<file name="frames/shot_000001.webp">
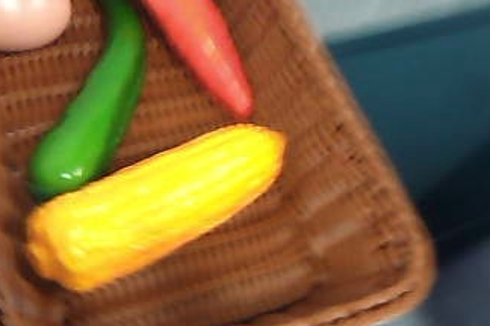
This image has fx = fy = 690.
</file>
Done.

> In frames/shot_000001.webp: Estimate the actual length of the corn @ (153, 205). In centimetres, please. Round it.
13
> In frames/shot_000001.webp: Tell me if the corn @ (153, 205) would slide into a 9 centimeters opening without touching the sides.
Yes.
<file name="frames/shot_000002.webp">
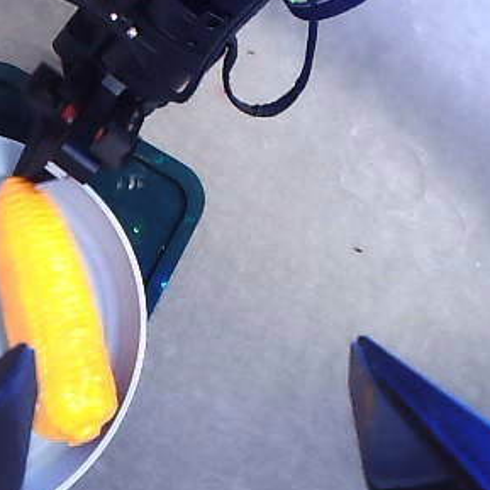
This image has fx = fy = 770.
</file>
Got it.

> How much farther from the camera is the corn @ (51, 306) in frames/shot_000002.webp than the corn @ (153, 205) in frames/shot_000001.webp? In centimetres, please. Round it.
7
